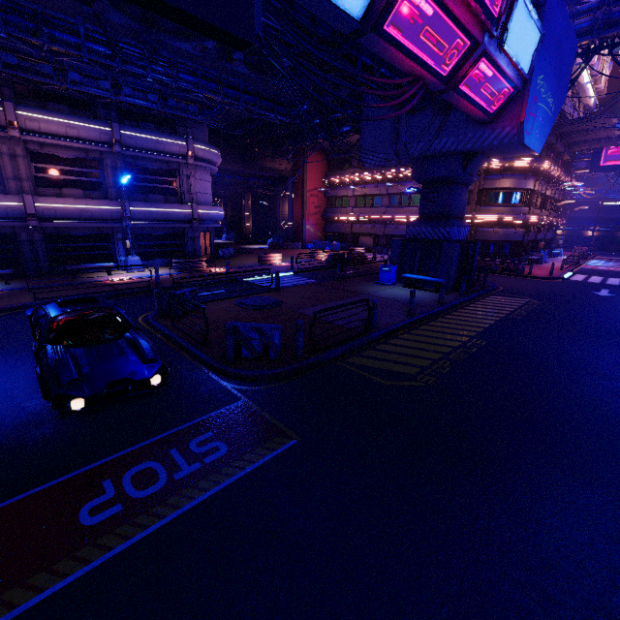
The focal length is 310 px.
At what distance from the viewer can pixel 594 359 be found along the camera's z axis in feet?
31.1

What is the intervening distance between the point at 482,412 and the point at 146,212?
2341 cm

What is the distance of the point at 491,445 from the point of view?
570 cm

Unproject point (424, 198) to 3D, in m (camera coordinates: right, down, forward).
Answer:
(6.92, -6.75, 18.69)

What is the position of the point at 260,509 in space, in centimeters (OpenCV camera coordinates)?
(-70, 278, 433)

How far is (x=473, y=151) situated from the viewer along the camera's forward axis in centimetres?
1636

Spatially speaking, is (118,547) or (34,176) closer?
(118,547)

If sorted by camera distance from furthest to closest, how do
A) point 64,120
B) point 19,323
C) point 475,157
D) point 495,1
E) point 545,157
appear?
point 545,157, point 64,120, point 475,157, point 19,323, point 495,1

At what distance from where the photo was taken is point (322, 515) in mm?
4250

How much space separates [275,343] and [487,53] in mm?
12280

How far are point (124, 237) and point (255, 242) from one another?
28450mm

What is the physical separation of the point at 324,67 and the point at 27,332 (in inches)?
573

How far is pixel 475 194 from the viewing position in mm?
29516

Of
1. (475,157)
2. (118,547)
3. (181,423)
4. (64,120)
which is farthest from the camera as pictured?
(64,120)

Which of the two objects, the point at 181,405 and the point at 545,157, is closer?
the point at 181,405

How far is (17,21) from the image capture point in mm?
11484

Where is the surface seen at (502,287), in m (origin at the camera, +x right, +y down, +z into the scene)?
(12.62, -1.49, 20.34)

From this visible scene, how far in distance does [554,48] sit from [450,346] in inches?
613

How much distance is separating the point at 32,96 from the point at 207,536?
2514 centimetres

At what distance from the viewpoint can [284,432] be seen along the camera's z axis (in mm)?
5902

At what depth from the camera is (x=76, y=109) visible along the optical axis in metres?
19.1

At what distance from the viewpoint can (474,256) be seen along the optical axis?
19531 mm

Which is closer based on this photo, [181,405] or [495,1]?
[181,405]
